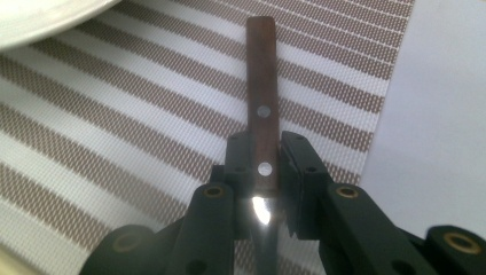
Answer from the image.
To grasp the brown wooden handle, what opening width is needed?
11 millimetres
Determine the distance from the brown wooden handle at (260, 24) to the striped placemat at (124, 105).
76 millimetres
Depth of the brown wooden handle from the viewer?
105 millimetres
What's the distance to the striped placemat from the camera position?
124 millimetres
